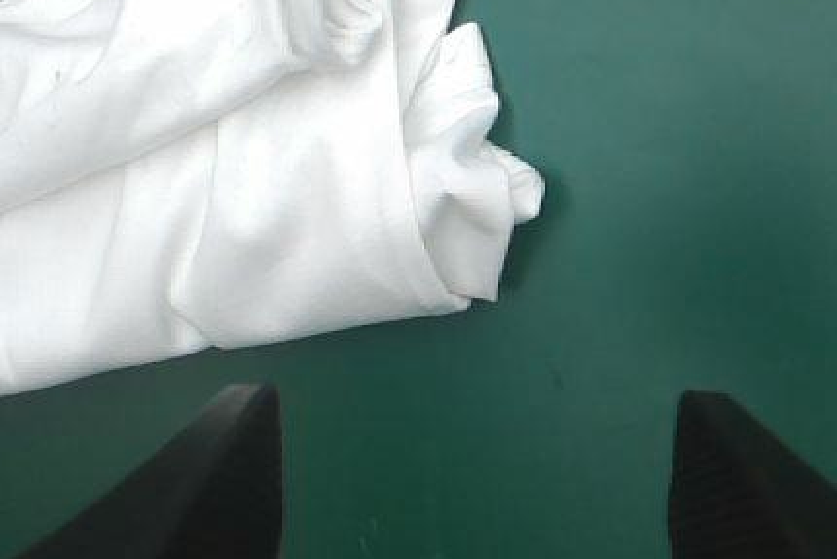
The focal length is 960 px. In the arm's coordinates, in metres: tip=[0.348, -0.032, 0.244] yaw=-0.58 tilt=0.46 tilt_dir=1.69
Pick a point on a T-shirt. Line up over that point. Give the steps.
T-shirt: pixel (236, 133)
Where the gripper would land: (639, 310)
Gap right in the image ≈ -0.112 m
Gap up in the image ≈ 0.049 m
Image right, in the arm's axes = (cos(yaw), sin(yaw)) = (cos(-0.58), sin(-0.58)) = (0.836, -0.548)
Image up, in the arm's axes = (-sin(yaw), cos(yaw)) = (0.548, 0.836)
Move = gap right × image right + gap up × image up = -0.112 × (0.836, -0.548) + 0.049 × (0.548, 0.836) = (-0.067, 0.102) m
Goal = tip + move = (0.348, -0.032) + (-0.067, 0.102) = (0.281, 0.070) m
Length of the move = √((-0.067)² + 0.102²) = 0.122 m
Lined up already (within 0.02 m)? 0.122 ≥ 0.02, so no
